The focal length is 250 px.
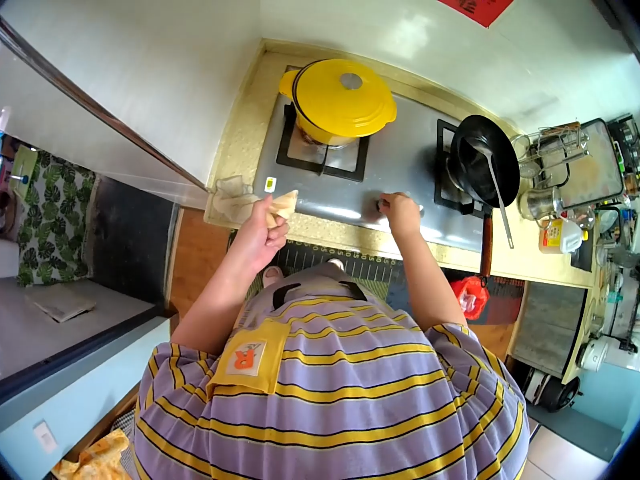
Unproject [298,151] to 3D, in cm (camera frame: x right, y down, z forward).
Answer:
(-5.3, -22.5, 59.9)

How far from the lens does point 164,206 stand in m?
1.337

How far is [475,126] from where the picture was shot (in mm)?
574

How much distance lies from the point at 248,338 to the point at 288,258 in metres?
1.171

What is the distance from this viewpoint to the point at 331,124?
16.97 inches

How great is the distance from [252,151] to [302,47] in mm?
336

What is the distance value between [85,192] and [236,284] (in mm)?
1706

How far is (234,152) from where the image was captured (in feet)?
1.914

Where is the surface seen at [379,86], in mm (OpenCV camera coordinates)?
(129, -317, 433)

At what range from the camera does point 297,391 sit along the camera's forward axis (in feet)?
0.675

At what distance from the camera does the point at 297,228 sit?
0.618 meters

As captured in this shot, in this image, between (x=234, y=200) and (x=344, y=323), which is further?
(x=234, y=200)

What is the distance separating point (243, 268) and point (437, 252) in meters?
0.552

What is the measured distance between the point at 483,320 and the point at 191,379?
2217 millimetres

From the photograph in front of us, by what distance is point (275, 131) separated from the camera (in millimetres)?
604

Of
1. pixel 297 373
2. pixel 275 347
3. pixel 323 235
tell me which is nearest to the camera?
pixel 297 373

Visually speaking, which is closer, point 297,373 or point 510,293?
point 297,373

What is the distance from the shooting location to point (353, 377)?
0.739 feet

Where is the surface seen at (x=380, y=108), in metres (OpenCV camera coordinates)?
(0.127, -0.264, 0.442)

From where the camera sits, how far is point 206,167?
52.7 centimetres

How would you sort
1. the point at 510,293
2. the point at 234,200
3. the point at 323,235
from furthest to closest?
the point at 510,293
the point at 323,235
the point at 234,200

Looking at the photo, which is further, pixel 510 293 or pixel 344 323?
pixel 510 293

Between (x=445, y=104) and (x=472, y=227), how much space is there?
0.416 meters
